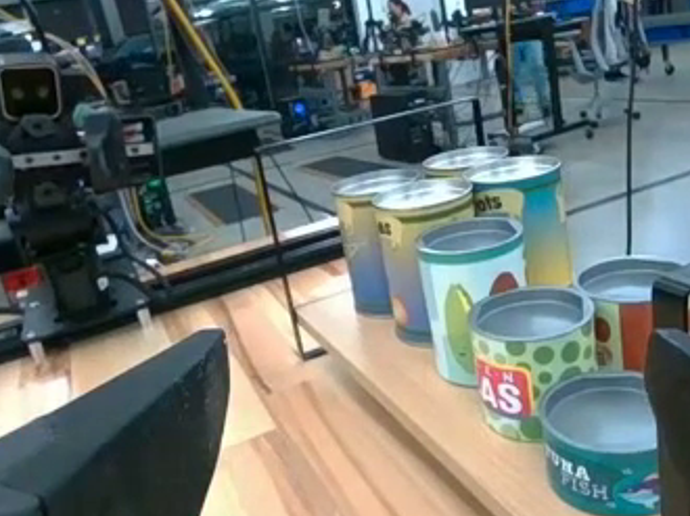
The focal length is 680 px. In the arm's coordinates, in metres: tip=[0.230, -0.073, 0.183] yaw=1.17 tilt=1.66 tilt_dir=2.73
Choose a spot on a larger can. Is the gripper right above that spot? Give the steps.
Larger can: at (427, 203)
Where the gripper would land: below the picture
Gap right in the picture ≈ 0.008 m
Gap up in the picture ≈ 0.319 m
Picture right, in the arm's axes = (cos(yaw), sin(yaw)) = (cos(1.17), sin(1.17)) = (0.390, 0.921)
Picture up, in the arm's axes = (-sin(yaw), cos(yaw)) = (-0.921, 0.390)
Move = gap right · picture right + gap up · picture up = 0.008 · (0.390, 0.921) + 0.319 · (-0.921, 0.390) = (-0.291, 0.132) m
Target = tip + move = (0.230, -0.073) + (-0.291, 0.132) = (-0.061, 0.059) m
Distance to move = √((-0.291)² + 0.132²) = 0.320 m
Lined up (within 0.02 m)? 0.320 ≥ 0.02, so no
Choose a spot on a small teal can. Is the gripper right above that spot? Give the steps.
Small teal can: at (601, 431)
Where the gripper would land: below the picture
Gap right in the picture ≈ 0.064 m
Gap up in the picture ≈ 0.160 m
Picture right, in the arm's axes = (cos(yaw), sin(yaw)) = (cos(1.17), sin(1.17)) = (0.390, 0.921)
Picture up, in the arm's axes = (-sin(yaw), cos(yaw)) = (-0.921, 0.390)
Move = gap right · picture right + gap up · picture up = 0.064 · (0.390, 0.921) + 0.160 · (-0.921, 0.390) = (-0.122, 0.121) m
Target = tip + move = (0.230, -0.073) + (-0.122, 0.121) = (0.108, 0.048) m
Distance to move = √((-0.122)² + 0.121²) = 0.172 m
Lined up (within 0.02 m)? 0.172 ≥ 0.02, so no
